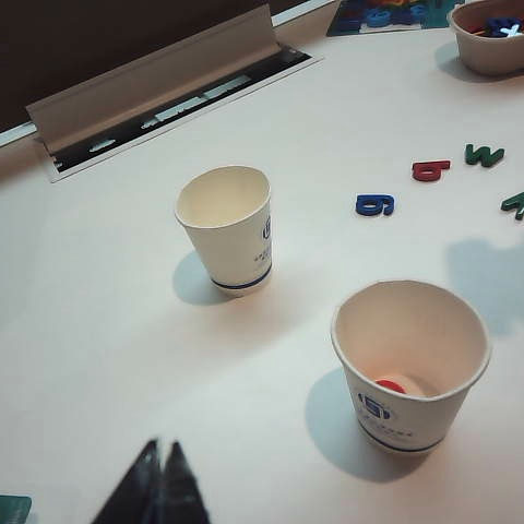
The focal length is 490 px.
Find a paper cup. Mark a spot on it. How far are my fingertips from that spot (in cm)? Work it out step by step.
Where the fingertips would meet: pixel (161, 462), depth ≈ 9.5 cm
Paper cup: pixel (411, 366), depth ≈ 30.4 cm
Ahead = object depth - fingertip depth = 30.4 - 9.5 = 20.9 cm
Right of the fingertips ≈ 13.2 cm
Down from the fingertips ≈ 2.5 cm
Straight-line distance = √(ahead² + right² + down²) = √(20.9² + 13.2² + 2.5²) = 24.8 cm
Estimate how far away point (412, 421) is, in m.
0.245
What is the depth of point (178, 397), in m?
0.348
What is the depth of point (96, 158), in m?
0.615
